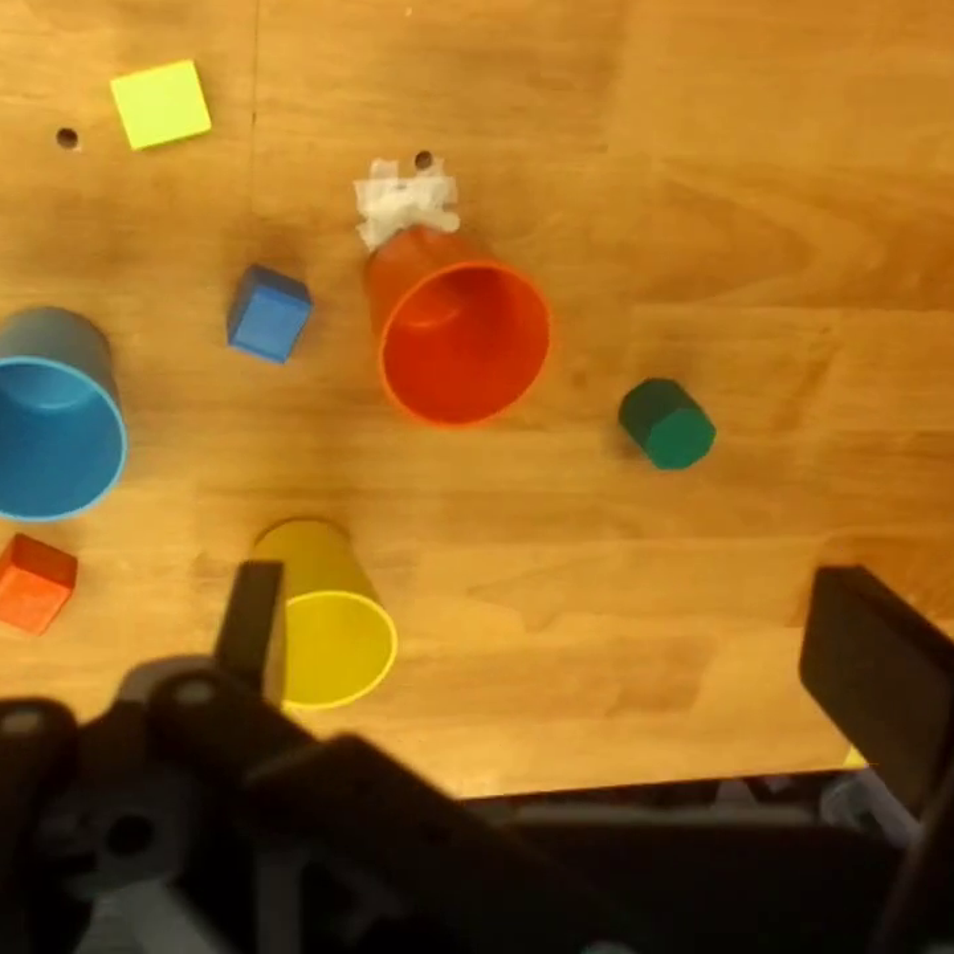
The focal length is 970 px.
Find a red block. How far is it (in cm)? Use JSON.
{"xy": [33, 574], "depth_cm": 50.4}
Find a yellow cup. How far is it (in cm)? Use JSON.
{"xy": [339, 631], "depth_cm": 52.6}
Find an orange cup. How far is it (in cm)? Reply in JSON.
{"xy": [457, 306], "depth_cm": 48.9}
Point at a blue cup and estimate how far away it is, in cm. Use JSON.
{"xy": [28, 432], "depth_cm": 46.1}
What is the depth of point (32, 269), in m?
0.45
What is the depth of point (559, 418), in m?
0.54
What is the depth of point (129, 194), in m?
0.44
